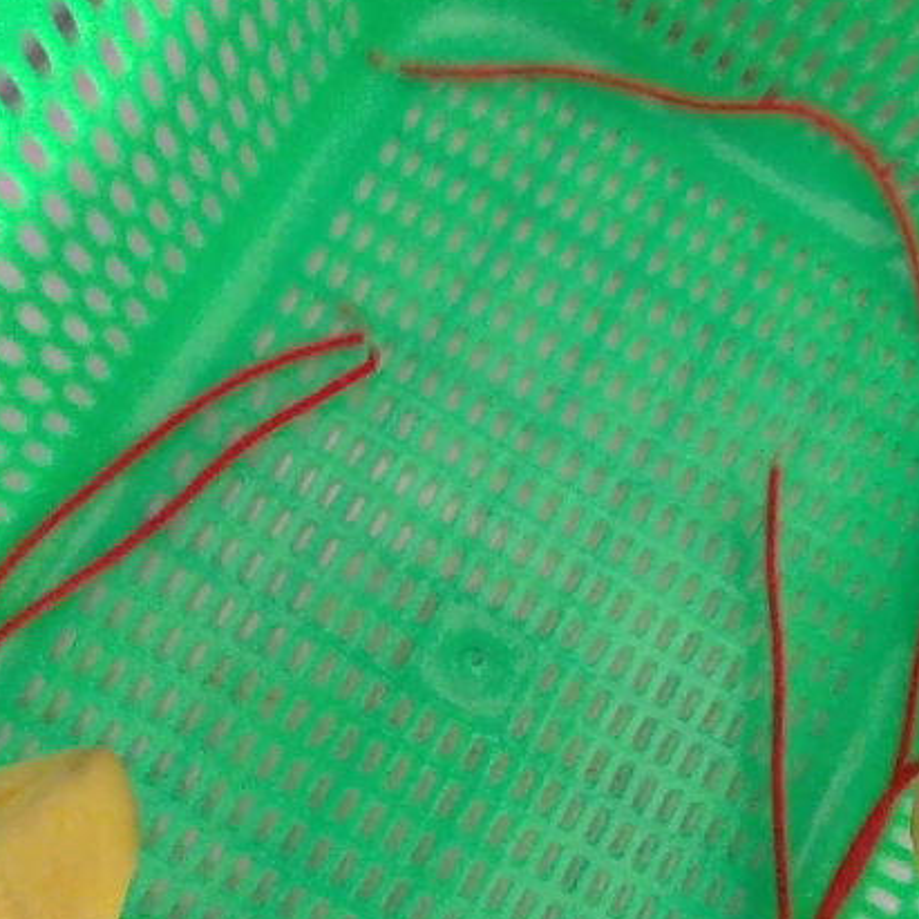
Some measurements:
fingertips to the green basket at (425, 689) along approach axis:
0.091 m
hand lateral shift for the green basket:
Left 0.021 m
